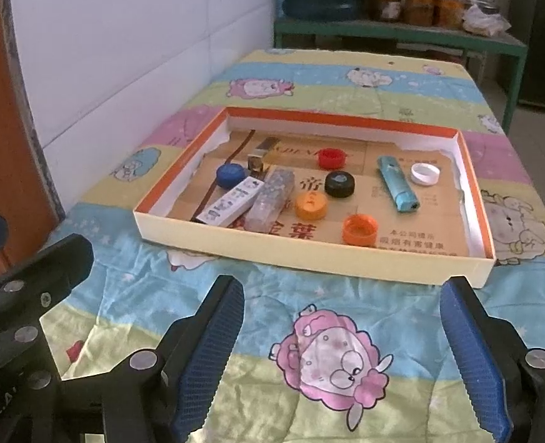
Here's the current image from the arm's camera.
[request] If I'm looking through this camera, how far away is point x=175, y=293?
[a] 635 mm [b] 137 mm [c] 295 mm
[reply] [c]
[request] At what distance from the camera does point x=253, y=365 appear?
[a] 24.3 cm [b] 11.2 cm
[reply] [a]
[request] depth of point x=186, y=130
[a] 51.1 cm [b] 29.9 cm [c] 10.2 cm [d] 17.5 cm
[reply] [a]
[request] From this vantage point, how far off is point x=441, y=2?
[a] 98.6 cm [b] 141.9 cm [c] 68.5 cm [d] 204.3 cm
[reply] [a]
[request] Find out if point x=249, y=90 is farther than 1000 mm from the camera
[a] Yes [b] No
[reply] [b]
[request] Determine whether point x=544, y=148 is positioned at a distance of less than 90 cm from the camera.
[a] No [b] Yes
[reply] [a]
